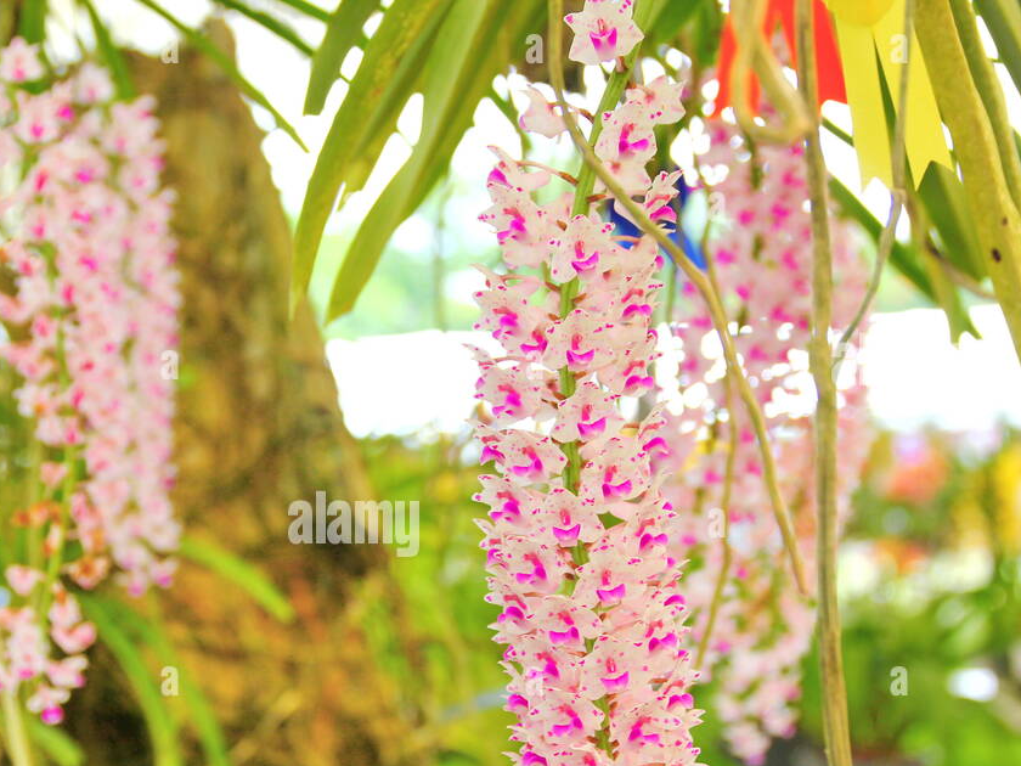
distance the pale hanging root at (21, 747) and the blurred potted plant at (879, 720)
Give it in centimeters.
Close to 153 centimeters.
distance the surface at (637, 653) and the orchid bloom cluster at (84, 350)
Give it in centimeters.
Close to 43 centimeters.
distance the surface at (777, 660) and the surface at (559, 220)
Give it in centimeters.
Close to 42 centimeters.
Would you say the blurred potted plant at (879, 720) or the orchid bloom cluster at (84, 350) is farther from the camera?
The blurred potted plant is further away.
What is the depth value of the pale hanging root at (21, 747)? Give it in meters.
The pale hanging root at (21, 747) sits about 0.95 meters away.
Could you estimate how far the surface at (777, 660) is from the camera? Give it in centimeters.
112 centimeters, roughly.
